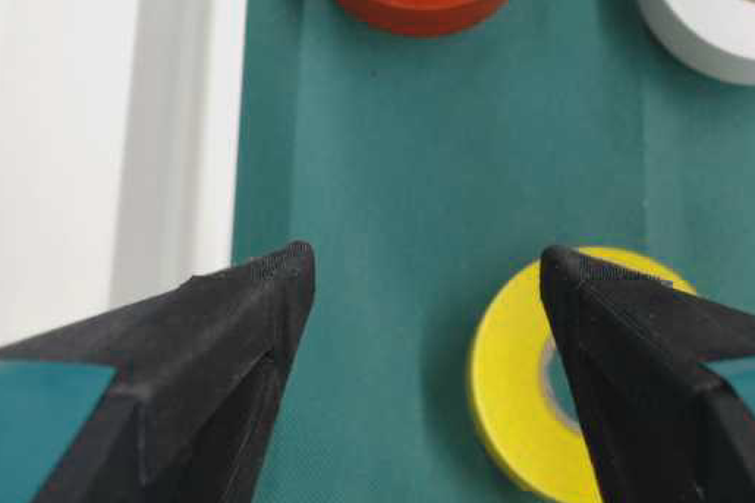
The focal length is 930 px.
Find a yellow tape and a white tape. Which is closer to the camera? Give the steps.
Yellow tape: at (537, 445), depth ~ 25.5 cm
White tape: at (739, 35), depth ~ 29.1 cm
Depths: 25.5 < 29.1
Answer: yellow tape
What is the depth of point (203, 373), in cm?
11.2
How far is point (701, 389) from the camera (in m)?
0.10
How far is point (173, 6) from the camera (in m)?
0.31
